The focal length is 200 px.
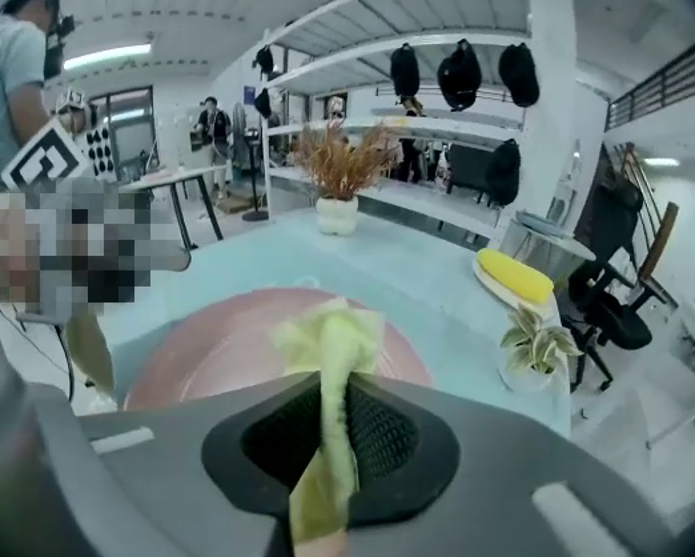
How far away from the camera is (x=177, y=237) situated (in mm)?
1871

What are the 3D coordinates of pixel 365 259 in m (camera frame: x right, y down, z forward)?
(0.034, -0.037, 0.379)

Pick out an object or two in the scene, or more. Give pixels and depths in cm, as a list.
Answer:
- yellow cloth (336, 332): 10.5 cm

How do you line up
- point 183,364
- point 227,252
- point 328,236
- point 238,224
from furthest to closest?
1. point 238,224
2. point 328,236
3. point 227,252
4. point 183,364

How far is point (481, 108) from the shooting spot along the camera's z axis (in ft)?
10.208

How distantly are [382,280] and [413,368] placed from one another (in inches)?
6.94

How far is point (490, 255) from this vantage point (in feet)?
1.157

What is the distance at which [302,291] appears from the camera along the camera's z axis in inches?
9.25

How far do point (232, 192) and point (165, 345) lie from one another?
3.648 meters

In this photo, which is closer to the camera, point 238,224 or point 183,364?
point 183,364

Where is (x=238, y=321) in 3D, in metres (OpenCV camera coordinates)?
(-0.124, 0.051, 0.210)

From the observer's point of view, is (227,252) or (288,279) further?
(227,252)

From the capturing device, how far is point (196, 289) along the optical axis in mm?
267

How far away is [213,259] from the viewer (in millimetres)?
339

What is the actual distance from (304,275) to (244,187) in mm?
3789

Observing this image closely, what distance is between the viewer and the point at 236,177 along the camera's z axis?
11.544 ft

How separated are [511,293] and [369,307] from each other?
25.9 centimetres

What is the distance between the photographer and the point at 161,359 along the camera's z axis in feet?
0.450
